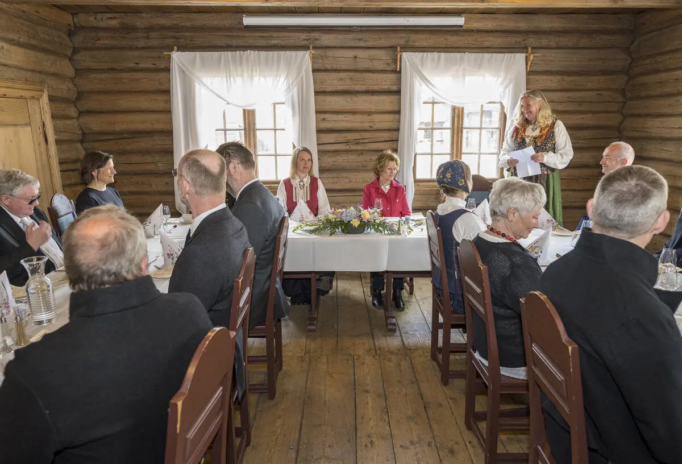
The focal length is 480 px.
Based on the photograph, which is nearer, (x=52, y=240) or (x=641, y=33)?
(x=52, y=240)

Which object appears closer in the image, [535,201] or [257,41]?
[535,201]

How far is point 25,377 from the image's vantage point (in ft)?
3.54

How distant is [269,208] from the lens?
2.86m

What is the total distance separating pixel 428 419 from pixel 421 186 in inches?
158

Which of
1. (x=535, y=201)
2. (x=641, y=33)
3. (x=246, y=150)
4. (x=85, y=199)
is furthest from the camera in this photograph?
(x=641, y=33)

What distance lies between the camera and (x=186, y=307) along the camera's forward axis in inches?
54.2

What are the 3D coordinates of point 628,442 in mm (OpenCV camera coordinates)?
(854, 625, 1424)

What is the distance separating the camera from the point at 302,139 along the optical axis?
602 centimetres

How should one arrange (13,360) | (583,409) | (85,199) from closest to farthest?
1. (13,360)
2. (583,409)
3. (85,199)

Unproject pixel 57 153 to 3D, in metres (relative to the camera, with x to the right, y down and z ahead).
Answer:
(-3.27, -0.91, 5.54)

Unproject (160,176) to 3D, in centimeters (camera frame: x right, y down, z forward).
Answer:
(-234, -72, 622)

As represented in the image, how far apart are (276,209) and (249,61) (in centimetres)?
348

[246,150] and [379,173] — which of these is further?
[379,173]

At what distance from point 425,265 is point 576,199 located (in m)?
3.72

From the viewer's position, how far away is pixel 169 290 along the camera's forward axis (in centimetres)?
205

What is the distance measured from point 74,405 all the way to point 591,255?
148 cm

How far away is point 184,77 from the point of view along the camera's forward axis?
585 centimetres

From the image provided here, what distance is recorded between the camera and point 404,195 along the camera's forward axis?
4824mm

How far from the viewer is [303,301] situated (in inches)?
175

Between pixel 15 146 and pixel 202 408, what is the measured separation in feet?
15.8

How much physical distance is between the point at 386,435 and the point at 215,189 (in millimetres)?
1586

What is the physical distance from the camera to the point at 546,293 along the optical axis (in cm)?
160
